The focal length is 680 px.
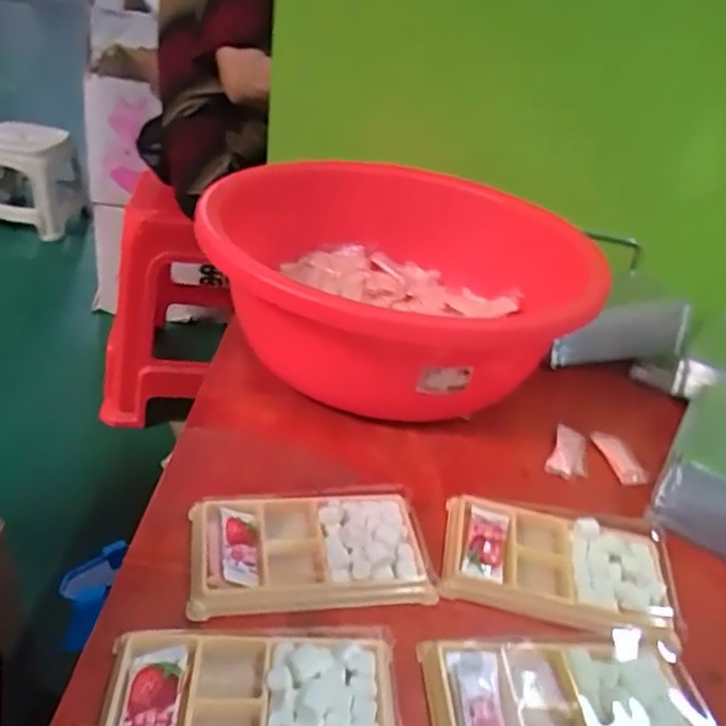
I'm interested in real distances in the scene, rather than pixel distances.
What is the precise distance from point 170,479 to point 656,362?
1.428 feet

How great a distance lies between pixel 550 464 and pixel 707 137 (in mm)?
266

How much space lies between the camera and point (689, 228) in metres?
0.620

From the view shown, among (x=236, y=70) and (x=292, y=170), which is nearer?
(x=292, y=170)

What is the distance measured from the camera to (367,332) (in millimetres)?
421

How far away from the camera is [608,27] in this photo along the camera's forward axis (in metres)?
0.324

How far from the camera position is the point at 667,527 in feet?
1.502

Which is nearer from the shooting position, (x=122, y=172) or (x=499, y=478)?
(x=499, y=478)

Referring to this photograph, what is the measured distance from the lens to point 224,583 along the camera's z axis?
0.375 meters

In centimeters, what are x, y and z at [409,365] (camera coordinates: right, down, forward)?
(3.0, 0.2, 44.6)

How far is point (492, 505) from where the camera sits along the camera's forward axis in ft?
1.486

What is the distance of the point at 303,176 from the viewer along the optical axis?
0.650 metres

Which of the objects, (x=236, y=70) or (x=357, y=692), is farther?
(x=236, y=70)

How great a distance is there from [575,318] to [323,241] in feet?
1.105

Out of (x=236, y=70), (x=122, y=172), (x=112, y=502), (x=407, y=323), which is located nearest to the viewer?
(x=407, y=323)

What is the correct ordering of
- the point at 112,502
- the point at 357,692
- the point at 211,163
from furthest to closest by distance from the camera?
the point at 112,502, the point at 211,163, the point at 357,692

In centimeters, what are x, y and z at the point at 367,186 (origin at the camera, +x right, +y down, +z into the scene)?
(0.5, -17.1, 66.1)

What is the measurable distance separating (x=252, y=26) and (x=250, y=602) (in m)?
0.902

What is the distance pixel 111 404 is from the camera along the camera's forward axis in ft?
4.910

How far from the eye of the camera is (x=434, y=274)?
2.205 feet

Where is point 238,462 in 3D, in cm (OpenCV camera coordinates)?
(-8.8, 7.0, 48.3)

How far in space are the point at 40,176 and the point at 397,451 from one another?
1.951 meters

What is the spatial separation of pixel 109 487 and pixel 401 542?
2070 mm
